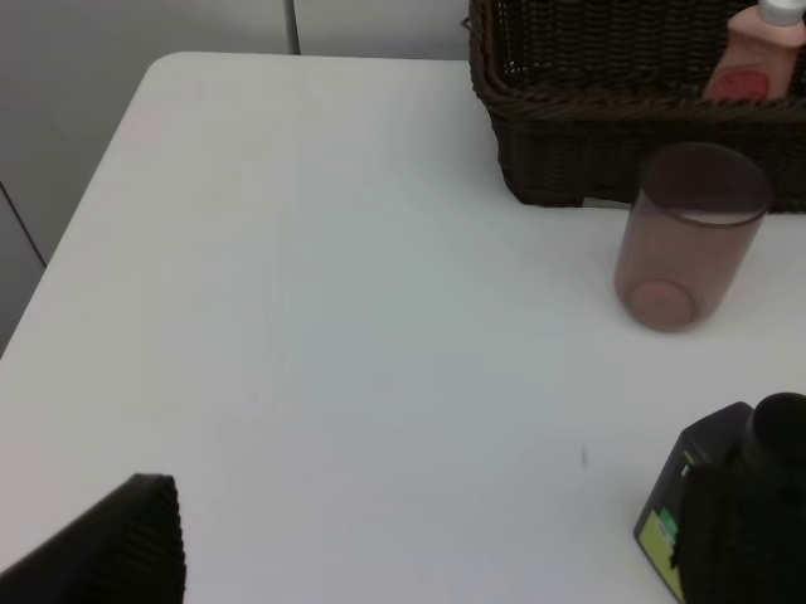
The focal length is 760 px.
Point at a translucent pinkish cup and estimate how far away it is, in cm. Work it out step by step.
Position in the image: (703, 201)
Opposite edges: (638, 321), (728, 148)
Apparent span = sqrt((728 - 638)^2 + (321 - 148)^2) = 195 px
Real span: about 10.9 cm
Depth = focal length * real span / apparent span = 760 * 10.9 / 195 = 42.5 cm
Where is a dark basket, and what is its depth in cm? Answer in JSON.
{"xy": [588, 84], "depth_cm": 60.8}
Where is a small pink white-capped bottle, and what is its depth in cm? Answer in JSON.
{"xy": [768, 32], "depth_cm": 48.6}
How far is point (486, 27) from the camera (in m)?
0.51
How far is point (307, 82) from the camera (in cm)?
62.5
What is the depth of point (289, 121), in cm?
59.2
